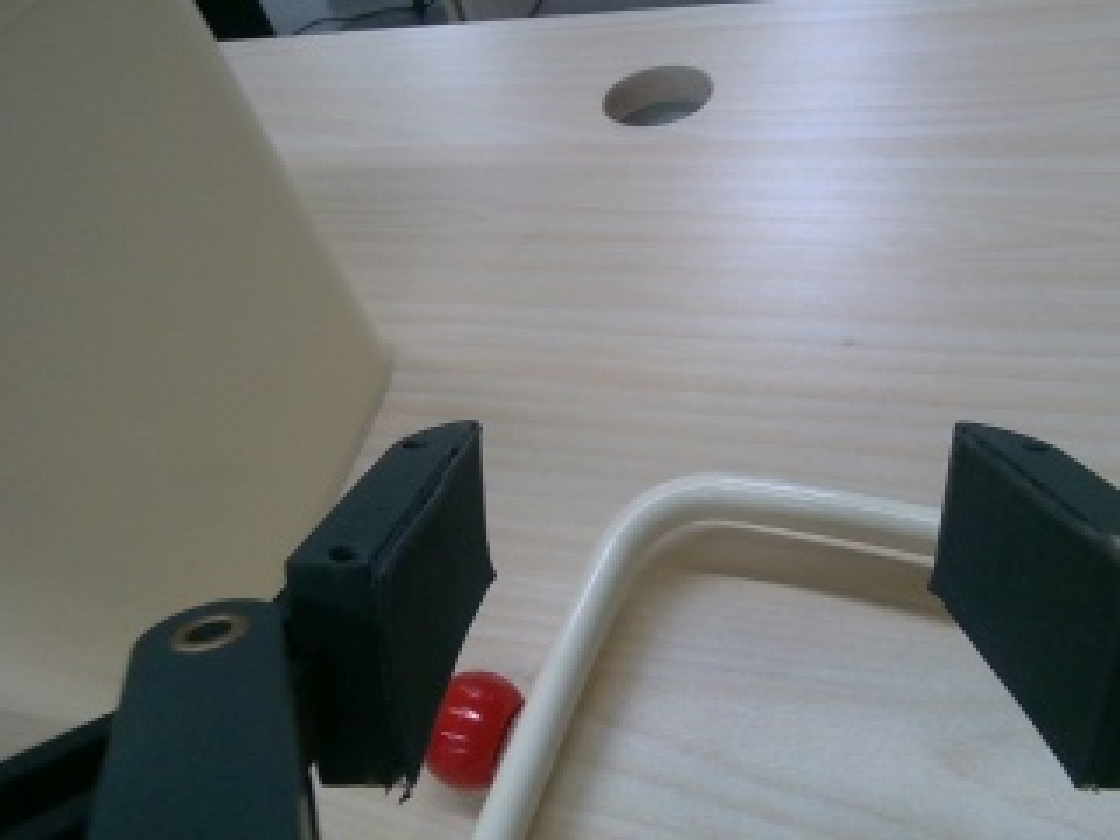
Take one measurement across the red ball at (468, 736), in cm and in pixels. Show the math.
True span ≈ 2.4 cm
Edges: (451, 781), (494, 674)
Apparent span = √((494 - 451)² + (781 - 674)²) = 115 px
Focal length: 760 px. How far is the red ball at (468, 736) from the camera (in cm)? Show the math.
Distance = focal length × true span / apparent span = 760 × 2.4 / 115 = 15.9 cm
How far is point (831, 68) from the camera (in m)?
0.332
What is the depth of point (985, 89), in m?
0.304
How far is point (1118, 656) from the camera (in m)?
0.068
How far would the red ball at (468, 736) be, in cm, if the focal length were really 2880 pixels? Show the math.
Distance = focal length × true span / apparent span = 2880 × 2.4 / 115 = 60.1 cm
